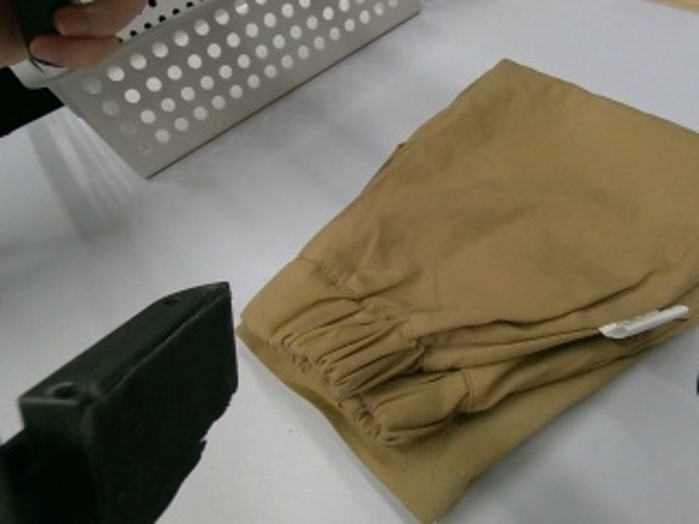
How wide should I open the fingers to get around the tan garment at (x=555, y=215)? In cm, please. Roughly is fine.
I'd estimate 21 cm.
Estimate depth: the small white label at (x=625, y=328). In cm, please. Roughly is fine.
The small white label at (x=625, y=328) sits about 17 cm away.
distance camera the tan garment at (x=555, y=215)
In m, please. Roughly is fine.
The depth is 0.22 m.
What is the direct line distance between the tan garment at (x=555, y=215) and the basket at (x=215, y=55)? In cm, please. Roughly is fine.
Roughly 25 cm.
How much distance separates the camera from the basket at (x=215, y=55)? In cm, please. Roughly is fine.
It's roughly 32 cm from the lens.
